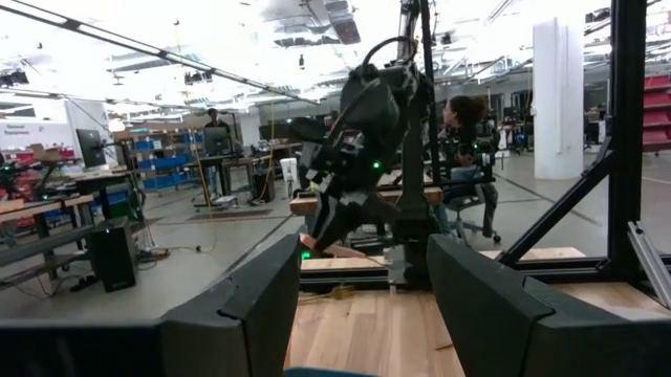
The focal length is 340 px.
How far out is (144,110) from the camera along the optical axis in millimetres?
5390

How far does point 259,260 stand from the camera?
84 mm

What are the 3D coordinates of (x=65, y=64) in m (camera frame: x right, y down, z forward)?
(-3.840, -1.793, 4.737)

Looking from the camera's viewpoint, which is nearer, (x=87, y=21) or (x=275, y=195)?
(x=87, y=21)

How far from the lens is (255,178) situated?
5973 mm

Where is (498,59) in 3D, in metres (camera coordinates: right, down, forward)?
(2.526, -2.078, 5.296)

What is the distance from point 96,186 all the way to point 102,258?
0.96m

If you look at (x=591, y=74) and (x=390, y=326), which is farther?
(x=591, y=74)

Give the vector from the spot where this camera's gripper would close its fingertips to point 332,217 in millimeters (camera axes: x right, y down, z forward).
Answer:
(-16, 14, 325)

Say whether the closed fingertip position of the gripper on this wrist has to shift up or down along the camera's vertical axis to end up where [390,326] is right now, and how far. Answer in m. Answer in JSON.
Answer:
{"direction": "down", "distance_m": 0.203}

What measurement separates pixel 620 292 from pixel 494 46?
5.65 meters

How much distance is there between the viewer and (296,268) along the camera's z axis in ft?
0.30

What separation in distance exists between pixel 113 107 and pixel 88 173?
2.05 meters

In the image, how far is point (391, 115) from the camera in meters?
0.40

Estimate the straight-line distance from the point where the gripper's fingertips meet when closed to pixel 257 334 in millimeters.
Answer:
53

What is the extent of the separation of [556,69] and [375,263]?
5.12 metres

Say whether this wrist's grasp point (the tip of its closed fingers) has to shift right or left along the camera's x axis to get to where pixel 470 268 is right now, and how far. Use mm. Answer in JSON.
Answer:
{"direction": "right", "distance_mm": 21}

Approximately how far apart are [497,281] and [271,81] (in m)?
6.00

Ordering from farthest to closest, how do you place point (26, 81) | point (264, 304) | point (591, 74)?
point (591, 74)
point (26, 81)
point (264, 304)

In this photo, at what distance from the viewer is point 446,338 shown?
509mm

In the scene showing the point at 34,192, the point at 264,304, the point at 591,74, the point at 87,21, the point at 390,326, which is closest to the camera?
the point at 264,304

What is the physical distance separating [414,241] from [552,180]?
518.5 centimetres

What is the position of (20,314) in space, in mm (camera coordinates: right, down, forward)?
(-2584, 1006, 2741)

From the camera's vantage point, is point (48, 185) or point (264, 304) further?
point (48, 185)

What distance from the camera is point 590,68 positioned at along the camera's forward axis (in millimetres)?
5151

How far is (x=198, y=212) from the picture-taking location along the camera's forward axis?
5.64 m

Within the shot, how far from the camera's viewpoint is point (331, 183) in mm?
446
